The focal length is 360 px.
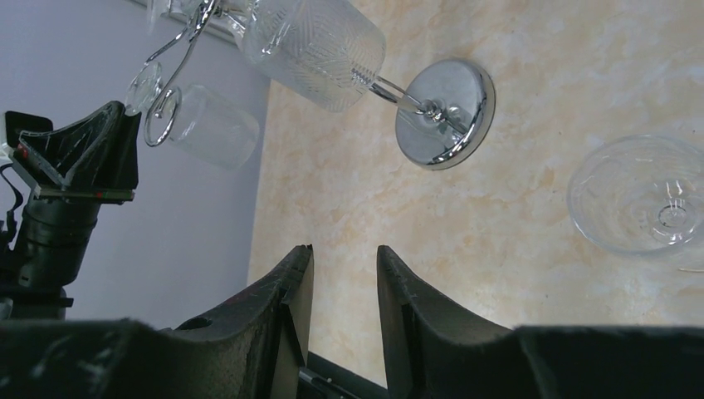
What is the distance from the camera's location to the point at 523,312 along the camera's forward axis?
1.211ft

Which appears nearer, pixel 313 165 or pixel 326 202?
pixel 326 202

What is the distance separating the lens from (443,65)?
0.47 m

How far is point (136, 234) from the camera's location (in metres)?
0.77

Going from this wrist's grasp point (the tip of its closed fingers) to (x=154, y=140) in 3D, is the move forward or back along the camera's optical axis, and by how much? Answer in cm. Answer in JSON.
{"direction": "forward", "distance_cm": 10.5}

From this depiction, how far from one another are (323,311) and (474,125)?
0.39 metres

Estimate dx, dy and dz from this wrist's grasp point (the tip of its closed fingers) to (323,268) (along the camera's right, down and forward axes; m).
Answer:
(-0.047, 0.097, 0.490)

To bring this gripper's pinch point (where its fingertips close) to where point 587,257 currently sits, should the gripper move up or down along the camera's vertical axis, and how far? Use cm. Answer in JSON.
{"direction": "down", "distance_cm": 3.1}

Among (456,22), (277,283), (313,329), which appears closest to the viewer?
(277,283)

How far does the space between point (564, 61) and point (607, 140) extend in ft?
0.33

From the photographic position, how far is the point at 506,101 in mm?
418

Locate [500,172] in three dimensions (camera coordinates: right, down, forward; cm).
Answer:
(17.0, -3.4, 41.2)

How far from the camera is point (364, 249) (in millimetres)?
565

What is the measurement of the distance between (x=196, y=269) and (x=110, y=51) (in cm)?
50.5

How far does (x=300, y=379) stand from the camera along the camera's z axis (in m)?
0.63

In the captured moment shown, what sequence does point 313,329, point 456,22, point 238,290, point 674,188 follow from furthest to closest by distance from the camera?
1. point 238,290
2. point 313,329
3. point 456,22
4. point 674,188

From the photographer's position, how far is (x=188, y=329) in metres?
0.07

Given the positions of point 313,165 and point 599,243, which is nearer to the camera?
point 599,243

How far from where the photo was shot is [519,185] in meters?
0.39

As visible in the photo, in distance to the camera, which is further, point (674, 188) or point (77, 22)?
point (77, 22)

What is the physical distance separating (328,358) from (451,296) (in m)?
0.27

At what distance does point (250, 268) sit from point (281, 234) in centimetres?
16.3

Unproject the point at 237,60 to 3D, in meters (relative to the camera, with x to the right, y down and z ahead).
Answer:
(-0.297, -0.367, 0.928)

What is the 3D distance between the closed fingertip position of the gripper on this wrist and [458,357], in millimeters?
107

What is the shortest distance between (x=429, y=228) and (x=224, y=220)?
59.1 centimetres

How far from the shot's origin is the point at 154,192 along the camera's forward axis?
791 millimetres

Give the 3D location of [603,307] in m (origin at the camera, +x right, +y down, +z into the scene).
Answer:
(0.225, 0.094, 0.317)
